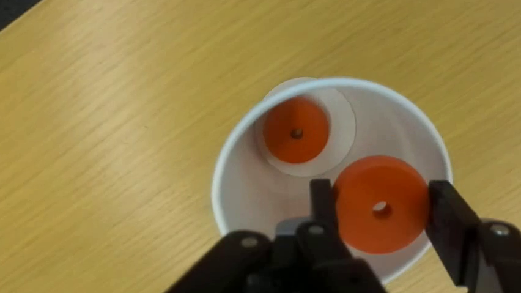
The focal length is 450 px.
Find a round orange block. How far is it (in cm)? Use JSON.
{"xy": [408, 213], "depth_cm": 16.3}
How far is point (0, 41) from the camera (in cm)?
23.7
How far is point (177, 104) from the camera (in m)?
0.258
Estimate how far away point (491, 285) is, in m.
0.103
